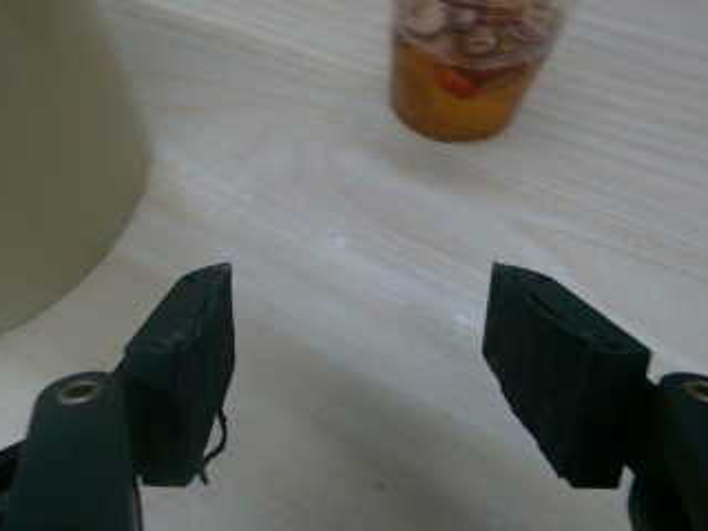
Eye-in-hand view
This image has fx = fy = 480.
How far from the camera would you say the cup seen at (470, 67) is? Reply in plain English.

The cup seen at (470, 67) sits about 15.0 cm away.

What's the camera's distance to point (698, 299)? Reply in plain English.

Approximately 15.6 cm.

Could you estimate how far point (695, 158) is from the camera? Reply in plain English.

It's about 18.1 cm away.

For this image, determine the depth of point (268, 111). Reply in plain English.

That's 18.5 cm.

